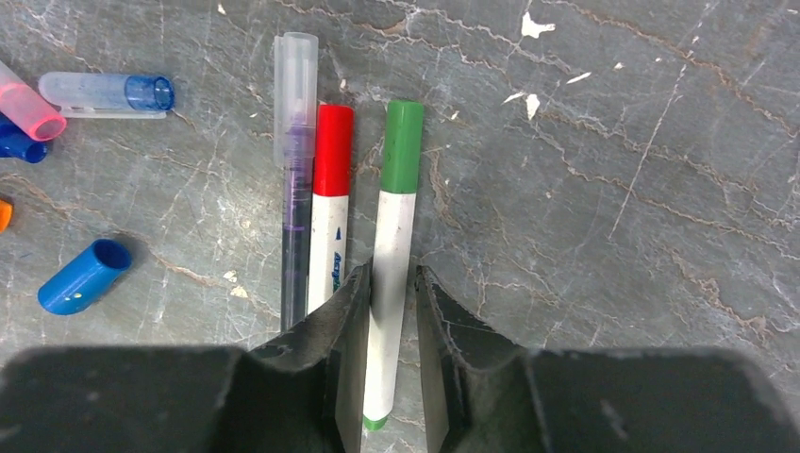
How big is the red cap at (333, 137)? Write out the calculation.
Real size ≈ 3.0 cm
Edges: (330, 195), (336, 105)
Apparent size = √((336 − 330)² + (195 − 105)²) = 90 px
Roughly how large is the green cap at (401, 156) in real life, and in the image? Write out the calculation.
Real size ≈ 2.9 cm
Edges: (398, 192), (406, 101)
Apparent size = √((406 − 398)² + (192 − 101)²) = 91 px
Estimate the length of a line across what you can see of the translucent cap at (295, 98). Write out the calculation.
Real size ≈ 1.5 cm
Edges: (273, 98), (316, 99)
Apparent size = √((316 − 273)² + (99 − 98)²) = 43 px
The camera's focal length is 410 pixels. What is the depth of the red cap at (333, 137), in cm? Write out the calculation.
Depth = focal length × real size ÷ apparent size = 410 × 3.0 ÷ 90 = 13.7 cm
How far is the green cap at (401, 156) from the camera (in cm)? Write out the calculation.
Depth = focal length × real size ÷ apparent size = 410 × 2.9 ÷ 91 = 13.1 cm
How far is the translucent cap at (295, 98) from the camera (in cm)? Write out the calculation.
Depth = focal length × real size ÷ apparent size = 410 × 1.5 ÷ 43 = 14.3 cm
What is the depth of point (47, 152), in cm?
15.3
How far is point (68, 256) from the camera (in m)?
0.161
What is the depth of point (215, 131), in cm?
14.7
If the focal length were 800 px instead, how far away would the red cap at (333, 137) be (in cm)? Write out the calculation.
Depth = focal length × real size ÷ apparent size = 800 × 3.0 ÷ 90 = 26.7 cm
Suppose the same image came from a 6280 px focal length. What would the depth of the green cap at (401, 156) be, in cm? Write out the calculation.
Depth = focal length × real size ÷ apparent size = 6280 × 2.9 ÷ 91 = 200.1 cm
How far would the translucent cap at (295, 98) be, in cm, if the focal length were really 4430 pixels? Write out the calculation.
Depth = focal length × real size ÷ apparent size = 4430 × 1.5 ÷ 43 = 154.5 cm
